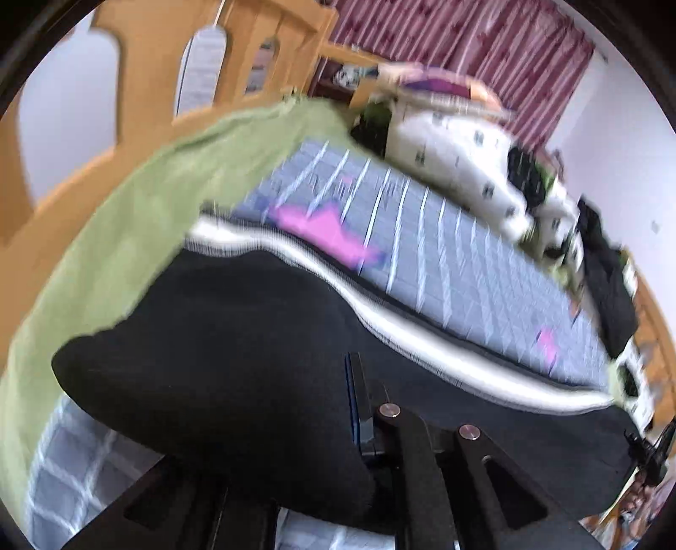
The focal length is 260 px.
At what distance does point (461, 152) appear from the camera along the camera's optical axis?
1.454 feet

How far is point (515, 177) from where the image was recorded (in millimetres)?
453

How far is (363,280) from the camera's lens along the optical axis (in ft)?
0.936

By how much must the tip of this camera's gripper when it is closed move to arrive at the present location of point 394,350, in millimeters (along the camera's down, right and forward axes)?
(21, 59, 115)

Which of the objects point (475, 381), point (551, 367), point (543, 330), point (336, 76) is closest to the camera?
point (475, 381)

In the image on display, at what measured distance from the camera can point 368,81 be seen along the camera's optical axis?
1.820 feet

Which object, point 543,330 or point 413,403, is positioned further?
point 543,330

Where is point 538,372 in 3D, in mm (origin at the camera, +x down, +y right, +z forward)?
(130, 337, 315)

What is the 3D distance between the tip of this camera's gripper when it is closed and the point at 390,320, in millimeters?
147

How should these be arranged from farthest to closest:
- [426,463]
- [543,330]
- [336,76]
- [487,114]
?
1. [336,76]
2. [487,114]
3. [543,330]
4. [426,463]

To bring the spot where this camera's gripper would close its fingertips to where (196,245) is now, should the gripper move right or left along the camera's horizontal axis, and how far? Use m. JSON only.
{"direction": "left", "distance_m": 0.131}

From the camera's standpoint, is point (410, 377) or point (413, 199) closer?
point (410, 377)

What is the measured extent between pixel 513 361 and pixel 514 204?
15.17 inches

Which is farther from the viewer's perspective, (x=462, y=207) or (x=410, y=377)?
(x=462, y=207)

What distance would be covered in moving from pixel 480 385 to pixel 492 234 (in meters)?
0.399

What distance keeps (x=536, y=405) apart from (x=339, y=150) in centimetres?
54.6

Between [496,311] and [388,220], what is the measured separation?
0.232 m

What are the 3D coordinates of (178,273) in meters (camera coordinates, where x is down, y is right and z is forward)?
(-0.017, -0.133, 0.195)

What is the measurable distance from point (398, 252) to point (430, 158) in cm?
29.3

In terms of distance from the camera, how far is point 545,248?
549 mm

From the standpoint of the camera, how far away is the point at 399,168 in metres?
0.559

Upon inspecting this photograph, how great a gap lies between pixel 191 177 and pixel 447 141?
0.491m

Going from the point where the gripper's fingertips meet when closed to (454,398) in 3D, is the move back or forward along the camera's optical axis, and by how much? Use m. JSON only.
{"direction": "forward", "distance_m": 0.109}

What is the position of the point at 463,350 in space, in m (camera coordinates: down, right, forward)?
(0.068, 0.156, 0.280)

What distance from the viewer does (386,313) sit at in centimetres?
26.8

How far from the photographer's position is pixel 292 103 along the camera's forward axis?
635 mm

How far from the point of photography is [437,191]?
0.558 meters
